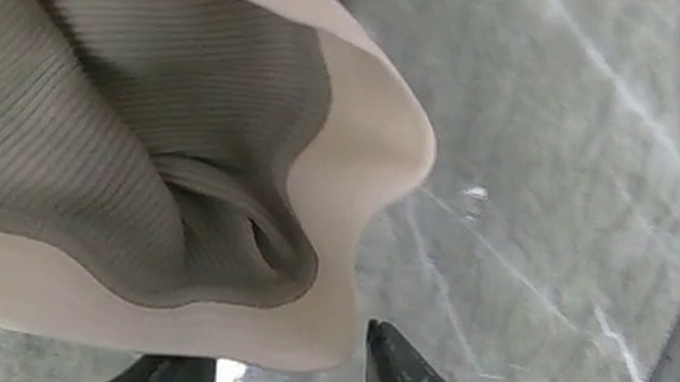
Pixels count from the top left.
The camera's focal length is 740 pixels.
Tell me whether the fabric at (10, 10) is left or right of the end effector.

Compared with the jaws, the fabric at (10, 10) is off to the left.

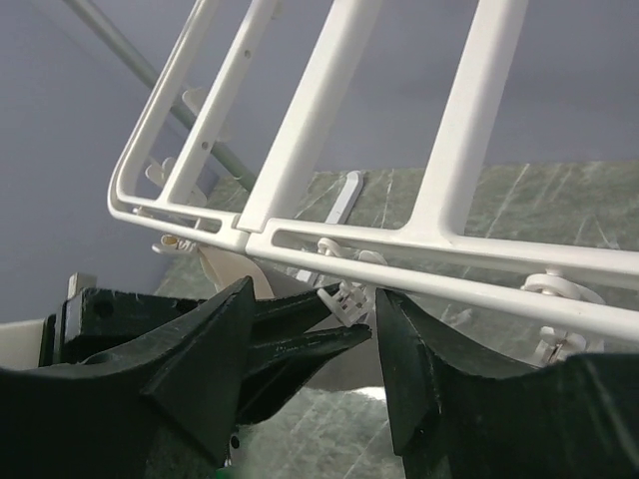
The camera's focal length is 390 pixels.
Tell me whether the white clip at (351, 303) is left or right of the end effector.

Compared with the jaws, the white clip at (351, 303) is off to the right.

